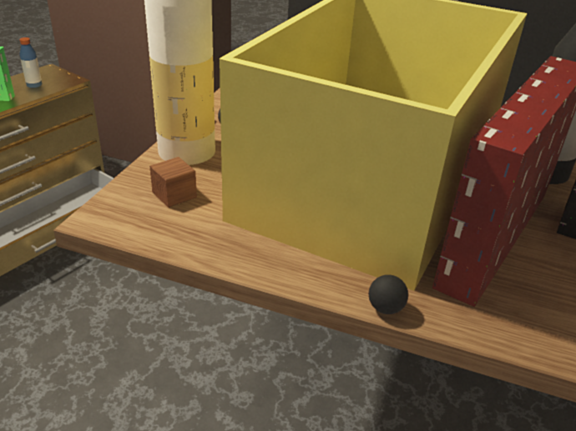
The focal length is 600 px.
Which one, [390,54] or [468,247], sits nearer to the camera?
[468,247]

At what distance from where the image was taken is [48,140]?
1.967 m

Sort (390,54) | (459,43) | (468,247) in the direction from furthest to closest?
(390,54), (459,43), (468,247)

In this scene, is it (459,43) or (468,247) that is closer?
(468,247)

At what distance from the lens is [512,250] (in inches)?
29.82

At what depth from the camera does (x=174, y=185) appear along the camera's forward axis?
782 millimetres

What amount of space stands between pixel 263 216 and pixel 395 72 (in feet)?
1.239

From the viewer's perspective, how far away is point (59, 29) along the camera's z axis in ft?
7.831

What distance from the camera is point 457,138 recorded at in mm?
619

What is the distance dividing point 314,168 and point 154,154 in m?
0.341

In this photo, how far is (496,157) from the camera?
572mm

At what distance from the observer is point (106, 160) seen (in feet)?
8.684

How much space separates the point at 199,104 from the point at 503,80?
42.7 centimetres

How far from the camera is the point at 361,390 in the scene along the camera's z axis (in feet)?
5.539

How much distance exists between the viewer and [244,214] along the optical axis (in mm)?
753

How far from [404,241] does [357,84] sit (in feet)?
1.390

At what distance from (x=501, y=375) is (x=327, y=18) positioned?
1.745 feet

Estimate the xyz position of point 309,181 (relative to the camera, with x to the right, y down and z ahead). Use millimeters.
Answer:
(24, -39, 677)

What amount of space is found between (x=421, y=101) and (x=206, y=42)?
1.195ft

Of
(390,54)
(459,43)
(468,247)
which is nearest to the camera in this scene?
(468,247)

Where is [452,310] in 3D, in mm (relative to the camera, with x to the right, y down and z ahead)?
(181, 105, 663)

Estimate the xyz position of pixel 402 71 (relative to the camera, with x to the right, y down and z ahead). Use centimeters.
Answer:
(18.2, -22.9, 95.3)
